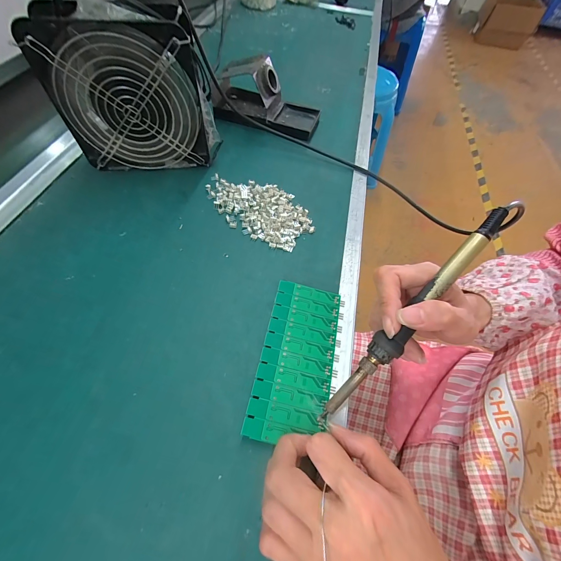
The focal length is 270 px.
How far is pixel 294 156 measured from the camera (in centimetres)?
39.7

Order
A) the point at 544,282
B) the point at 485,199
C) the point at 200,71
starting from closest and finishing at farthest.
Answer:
the point at 544,282
the point at 200,71
the point at 485,199

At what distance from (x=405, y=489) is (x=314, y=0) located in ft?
3.543

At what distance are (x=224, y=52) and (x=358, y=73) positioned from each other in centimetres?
30.3

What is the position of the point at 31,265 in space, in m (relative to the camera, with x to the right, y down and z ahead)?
(-0.251, -0.015, 0.275)

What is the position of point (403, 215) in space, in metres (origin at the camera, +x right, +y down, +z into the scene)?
(0.673, -0.354, 1.494)

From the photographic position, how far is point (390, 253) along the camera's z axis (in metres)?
1.371

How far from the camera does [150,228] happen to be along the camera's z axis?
31.3 centimetres

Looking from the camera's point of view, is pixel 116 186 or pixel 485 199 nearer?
pixel 116 186

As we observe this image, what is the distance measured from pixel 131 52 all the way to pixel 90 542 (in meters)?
0.392

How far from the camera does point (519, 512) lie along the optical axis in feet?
0.609

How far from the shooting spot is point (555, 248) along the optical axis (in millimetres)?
296

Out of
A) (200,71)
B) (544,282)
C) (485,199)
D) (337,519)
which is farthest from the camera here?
(485,199)

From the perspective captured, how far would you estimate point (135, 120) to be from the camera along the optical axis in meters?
0.306

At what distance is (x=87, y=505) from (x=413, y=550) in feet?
0.671

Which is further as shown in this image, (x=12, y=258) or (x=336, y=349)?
(x=12, y=258)

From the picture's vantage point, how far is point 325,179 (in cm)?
37.3

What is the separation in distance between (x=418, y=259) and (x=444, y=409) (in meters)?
1.166

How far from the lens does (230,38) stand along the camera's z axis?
0.627 m

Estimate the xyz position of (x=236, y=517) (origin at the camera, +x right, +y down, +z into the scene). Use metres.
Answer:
(-0.030, 0.161, 0.185)

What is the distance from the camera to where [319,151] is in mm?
391

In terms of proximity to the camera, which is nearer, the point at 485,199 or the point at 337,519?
the point at 337,519

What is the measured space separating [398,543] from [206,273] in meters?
0.244
